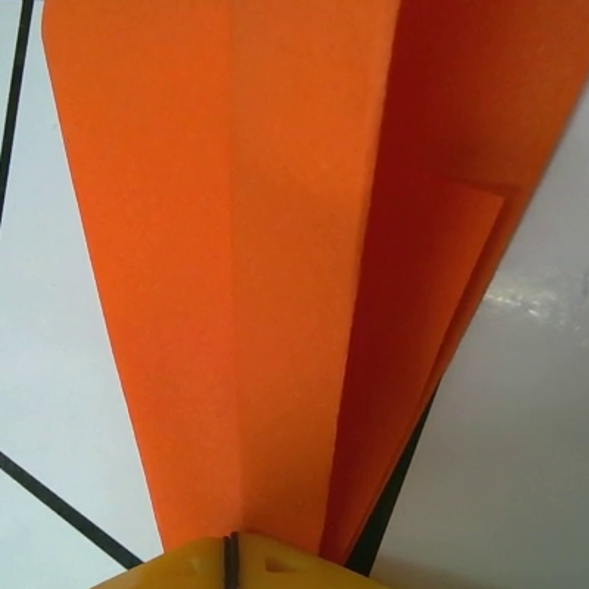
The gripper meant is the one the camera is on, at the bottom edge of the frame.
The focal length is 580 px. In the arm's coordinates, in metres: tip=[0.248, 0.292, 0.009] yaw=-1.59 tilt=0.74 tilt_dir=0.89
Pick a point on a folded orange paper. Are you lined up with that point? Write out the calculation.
Folded orange paper: at (237, 218)
Going straight down, the gripper lands at: (244, 565)
Gap right in the picture ≈ 0.004 m
Gap up in the picture ≈ 0.055 m
Picture right, in the arm's axes = (cos(yaw), sin(yaw)) = (cos(-1.59), sin(-1.59)) = (-0.019, -1.000)
Picture up, in the arm's axes = (-sin(yaw), cos(yaw)) = (1.000, -0.019)
Move = gap right × picture right + gap up × picture up = 0.004 × (-0.019, -1.000) + 0.055 × (1.000, -0.019) = (0.055, -0.005) m
Target = tip + move = (0.248, 0.292) + (0.055, -0.005) = (0.303, 0.287) m
Length of the move = √(0.055² + (-0.005)²) = 0.055 m
Lined up (within 0.02 m)? 0.055 ≥ 0.02, so no
